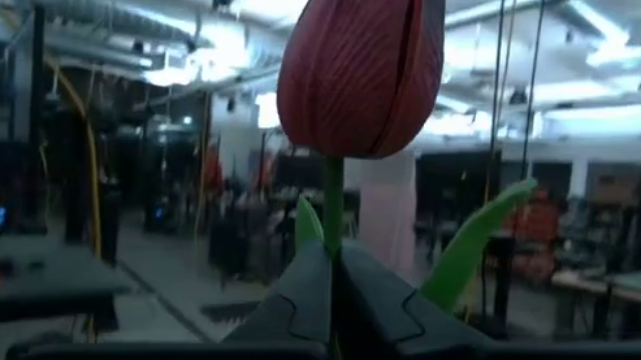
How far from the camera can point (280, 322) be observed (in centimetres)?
6.2

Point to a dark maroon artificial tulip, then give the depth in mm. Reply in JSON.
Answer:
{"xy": [366, 44], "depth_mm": 85}

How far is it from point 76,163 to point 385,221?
440.4 centimetres

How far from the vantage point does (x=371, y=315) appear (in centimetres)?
7.1

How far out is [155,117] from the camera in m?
5.332

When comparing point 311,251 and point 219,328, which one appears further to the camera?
point 219,328

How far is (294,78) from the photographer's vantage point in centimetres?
9.0

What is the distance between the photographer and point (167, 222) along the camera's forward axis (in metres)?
5.334

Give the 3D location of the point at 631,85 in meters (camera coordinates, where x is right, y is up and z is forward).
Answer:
(2.821, 0.863, 4.029)

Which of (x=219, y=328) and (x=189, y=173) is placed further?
(x=189, y=173)

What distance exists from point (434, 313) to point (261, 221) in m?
4.872

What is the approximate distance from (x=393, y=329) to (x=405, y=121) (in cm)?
4.4

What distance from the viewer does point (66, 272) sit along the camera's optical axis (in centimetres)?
86.3

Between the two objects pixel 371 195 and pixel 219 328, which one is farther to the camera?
pixel 371 195

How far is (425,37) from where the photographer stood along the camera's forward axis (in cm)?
8.8

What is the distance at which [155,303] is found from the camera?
11.357 ft

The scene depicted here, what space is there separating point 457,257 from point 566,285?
2.435 meters

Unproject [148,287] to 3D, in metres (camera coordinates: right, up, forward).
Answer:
(-1.621, -1.019, 3.869)
